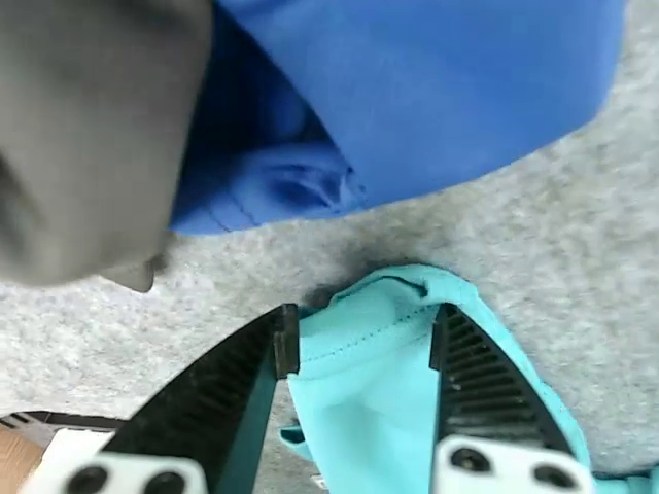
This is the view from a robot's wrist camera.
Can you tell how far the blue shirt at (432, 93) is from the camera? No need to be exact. approximately 0.07 metres
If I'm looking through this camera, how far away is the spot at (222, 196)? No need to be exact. approximately 0.10 metres
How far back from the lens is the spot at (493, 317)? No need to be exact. approximately 0.14 metres
